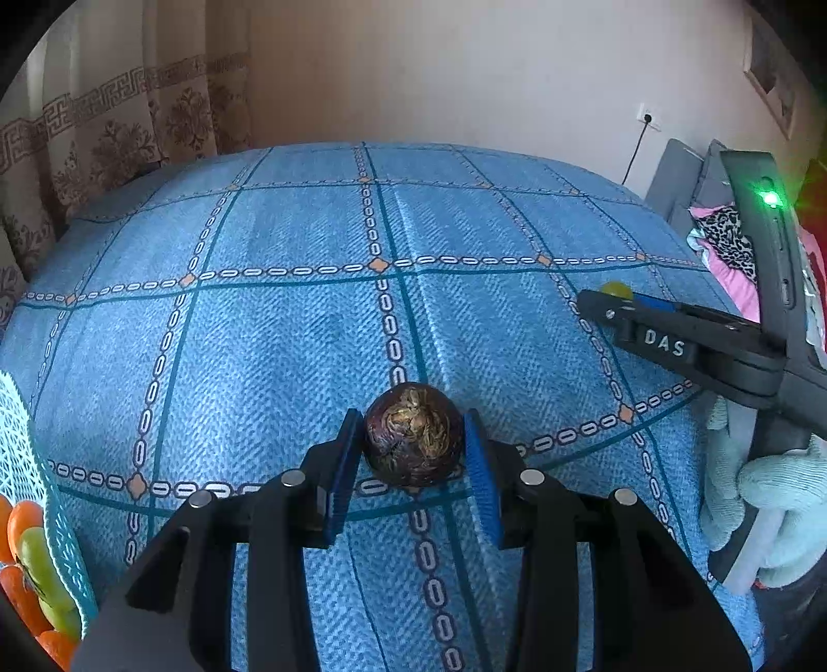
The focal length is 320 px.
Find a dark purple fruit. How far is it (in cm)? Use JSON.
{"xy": [413, 434], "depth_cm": 10.5}
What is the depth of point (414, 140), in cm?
90.7
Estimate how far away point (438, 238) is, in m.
0.219
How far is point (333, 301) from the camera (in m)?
0.171
